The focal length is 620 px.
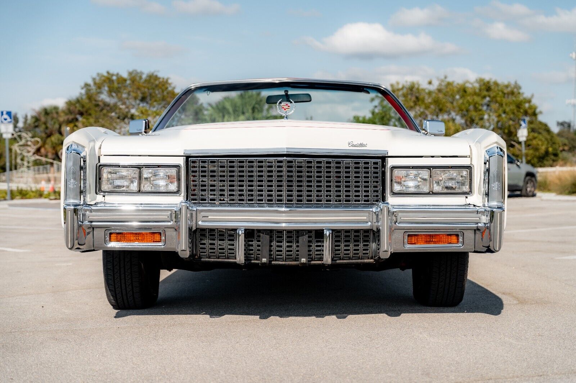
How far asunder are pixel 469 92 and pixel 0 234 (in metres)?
29.5

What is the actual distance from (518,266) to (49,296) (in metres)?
4.76

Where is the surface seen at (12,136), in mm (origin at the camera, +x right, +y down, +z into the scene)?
(-10488, -2087, 23562)

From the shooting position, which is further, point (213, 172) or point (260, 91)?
point (260, 91)

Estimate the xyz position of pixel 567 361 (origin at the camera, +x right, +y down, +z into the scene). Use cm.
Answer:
(150, 91, 332)

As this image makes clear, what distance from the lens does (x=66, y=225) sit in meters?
3.96

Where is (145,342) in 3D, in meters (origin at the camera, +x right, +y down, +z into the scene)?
(-0.86, 0.91, 3.73)

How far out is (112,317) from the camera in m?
4.40

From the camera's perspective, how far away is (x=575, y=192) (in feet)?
67.3

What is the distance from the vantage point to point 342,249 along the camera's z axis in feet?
13.0

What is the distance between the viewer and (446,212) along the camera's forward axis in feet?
13.0

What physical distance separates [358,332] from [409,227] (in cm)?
74

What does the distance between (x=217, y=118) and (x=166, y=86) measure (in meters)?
34.2

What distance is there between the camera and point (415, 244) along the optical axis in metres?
3.96

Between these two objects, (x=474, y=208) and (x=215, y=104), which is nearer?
(x=474, y=208)

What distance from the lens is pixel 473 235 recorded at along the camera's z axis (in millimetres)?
3951

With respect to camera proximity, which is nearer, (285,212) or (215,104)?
(285,212)

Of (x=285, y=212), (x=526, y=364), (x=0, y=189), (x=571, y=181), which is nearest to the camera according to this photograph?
(x=526, y=364)

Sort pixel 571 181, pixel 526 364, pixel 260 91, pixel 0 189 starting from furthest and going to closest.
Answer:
pixel 0 189 → pixel 571 181 → pixel 260 91 → pixel 526 364

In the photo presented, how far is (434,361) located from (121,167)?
7.44ft

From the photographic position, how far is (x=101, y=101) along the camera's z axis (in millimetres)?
39000

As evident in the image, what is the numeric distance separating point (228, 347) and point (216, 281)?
2.31 metres

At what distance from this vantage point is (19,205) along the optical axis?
18734 millimetres
